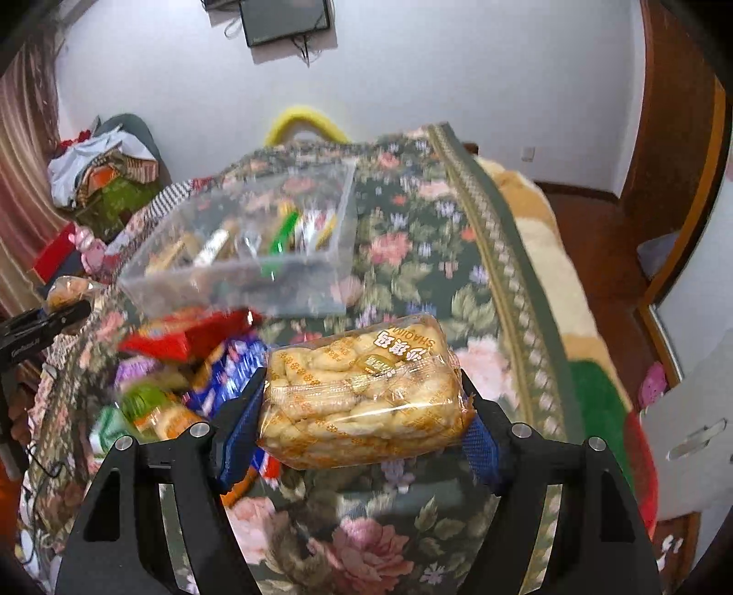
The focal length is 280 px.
Work out how far the biscuit pack near (362, 394) is from the spot at (351, 188). Use a full sentence. Answer: In the real scene, the biscuit pack near (362, 394) and the spot at (351, 188) are separated by 22.8cm, point to point.
Say the depth of the biscuit pack near (362, 394). Use a full sentence. Answer: Relative to the camera, the biscuit pack near (362, 394) sits at a depth of 8.7cm.
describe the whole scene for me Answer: A black gripper holds a clear-wrapped pack of pale, rounded snacks over a surface covered in patterned fabric. Behind it are a pile of colorful packets and a see-through plastic bin with assorted items inside. Another dark gripper shows at the left edge, and there's a pale wall at the back and a brown wooden door frame on the right.
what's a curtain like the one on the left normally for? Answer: It covers a window to block light and give privacy.
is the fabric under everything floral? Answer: Yes, it has a flower print.
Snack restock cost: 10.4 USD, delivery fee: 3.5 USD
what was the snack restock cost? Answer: 10.4 USD
